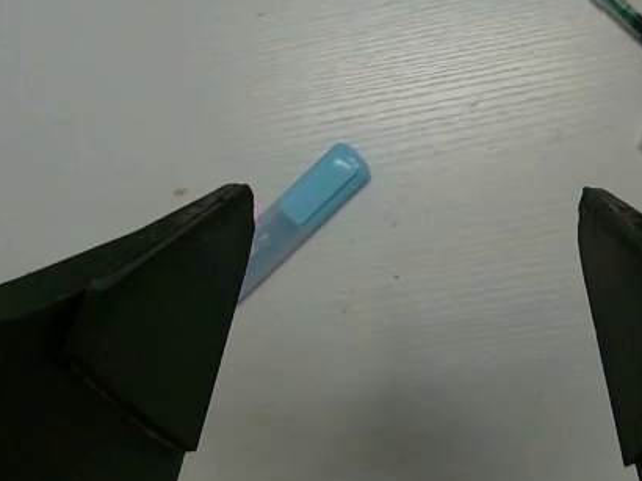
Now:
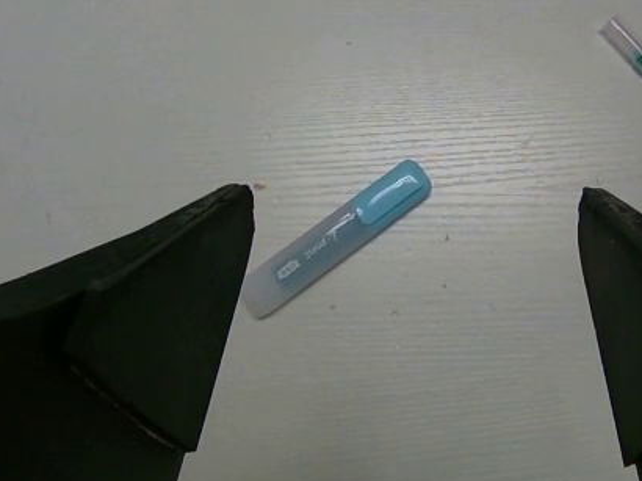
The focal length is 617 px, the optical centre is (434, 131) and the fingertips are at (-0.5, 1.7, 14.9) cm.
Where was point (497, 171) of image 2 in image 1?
[444, 142]
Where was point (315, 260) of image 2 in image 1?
[250, 268]
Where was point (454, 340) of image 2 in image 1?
[413, 334]
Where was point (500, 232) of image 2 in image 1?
[452, 211]
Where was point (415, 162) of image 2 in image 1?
[348, 144]
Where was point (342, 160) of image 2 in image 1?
[267, 152]
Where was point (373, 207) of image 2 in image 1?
[303, 204]
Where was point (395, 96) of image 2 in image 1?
[319, 70]
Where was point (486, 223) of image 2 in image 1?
[435, 202]
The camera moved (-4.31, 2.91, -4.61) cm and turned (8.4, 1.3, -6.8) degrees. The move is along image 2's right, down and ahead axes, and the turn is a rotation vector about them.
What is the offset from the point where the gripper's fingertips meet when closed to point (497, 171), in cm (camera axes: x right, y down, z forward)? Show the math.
Match in image 1: (444, 142)
Lens distortion: small
Corrected for the turn = (444, 142) rotated by (-8.4, -1.3, 6.8) degrees = (423, 233)
Shift in x = 423 - 497 = -74 px
Pixels from centre = 423 - 434 = -11 px
Depth = (focal length × move right - pixels from centre × move ahead) / shift = (617 × (-4.31) - (-11) × (-4.61)) / (-74) = (-2659.27 - 50.71) / (-74) = -2709.98 / (-74) = 36.6 cm
Right of the camera = (x - centre x) × depth / focal length = (497 - 434) × 36.6 / 617 = 3.7 cm
Down from the camera = (y - centre y) × depth / focal length = (171 - 131) × 36.6 / 617 = 2.4 cm
From the fingertips = (right, down, depth) - fingertips = (3.7, 2.4, 36.6) - (-0.5, 1.7, 14.9) = (4.2, 0.7, 21.7) cm
If I closed now, would that point be between the fingertips? no
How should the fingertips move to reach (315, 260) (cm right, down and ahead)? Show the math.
Match in image 1: (250, 268)
Lens distortion: small
Corrected for the turn = (250, 268) rotated by (-8.4, -1.3, 6.8) degrees = (205, 343)
Shift in x = 205 - 315 = -110 px
Pixels from centre = 205 - 434 = -229 px
Depth = (focal length × move right - pixels from centre × move ahead) / shift = (617 × (-4.31) - (-229) × (-4.61)) / (-110) = (-2659.27 - 1055.69) / (-110) = -3714.96 / (-110) = 33.8 cm
Right of the camera = (x - centre x) × depth / focal length = (315 - 434) × 33.8 / 617 = -6.5 cm
Down from the camera = (y - centre y) × depth / focal length = (260 - 131) × 33.8 / 617 = 7.1 cm
From the fingertips = (right, down, depth) - fingertips = (-6.5, 7.1, 33.8) - (-0.5, 1.7, 14.9) = (-6.0, 5.4, 18.9) cm
If I closed now, would that point be between the fingertips? no
